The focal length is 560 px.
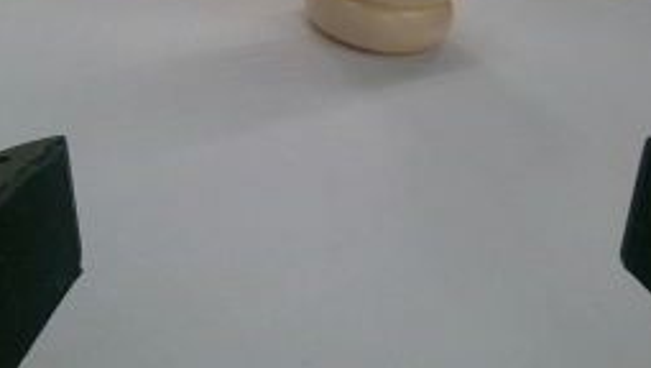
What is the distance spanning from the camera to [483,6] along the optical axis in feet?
1.56

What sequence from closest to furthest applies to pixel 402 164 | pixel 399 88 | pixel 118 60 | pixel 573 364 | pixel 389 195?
pixel 573 364 → pixel 389 195 → pixel 402 164 → pixel 118 60 → pixel 399 88

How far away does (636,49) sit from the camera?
453 millimetres

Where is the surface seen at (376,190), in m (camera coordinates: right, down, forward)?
(0.023, 0.003, 0.258)

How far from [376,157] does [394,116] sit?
0.142 ft

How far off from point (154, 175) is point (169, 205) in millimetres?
20

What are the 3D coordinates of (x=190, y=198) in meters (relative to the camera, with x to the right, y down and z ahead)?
(-0.057, 0.006, 0.232)

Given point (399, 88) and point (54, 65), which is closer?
point (54, 65)

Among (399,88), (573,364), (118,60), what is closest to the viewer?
(573,364)

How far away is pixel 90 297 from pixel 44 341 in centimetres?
2.0

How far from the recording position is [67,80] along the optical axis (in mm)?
282

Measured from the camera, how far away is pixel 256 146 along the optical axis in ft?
0.88

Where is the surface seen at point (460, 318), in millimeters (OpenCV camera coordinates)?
(49, 49, 210)

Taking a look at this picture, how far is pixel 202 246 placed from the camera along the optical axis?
0.698 feet

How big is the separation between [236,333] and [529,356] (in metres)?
0.10

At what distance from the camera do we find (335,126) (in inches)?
11.49

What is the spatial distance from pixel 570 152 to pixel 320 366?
20.4 cm

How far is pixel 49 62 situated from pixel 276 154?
0.14 metres

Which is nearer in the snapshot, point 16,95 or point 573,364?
point 573,364

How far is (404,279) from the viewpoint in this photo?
8.63 inches

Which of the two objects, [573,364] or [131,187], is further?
[131,187]

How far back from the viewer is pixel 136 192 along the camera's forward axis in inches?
8.97

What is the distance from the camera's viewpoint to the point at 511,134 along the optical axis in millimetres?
319
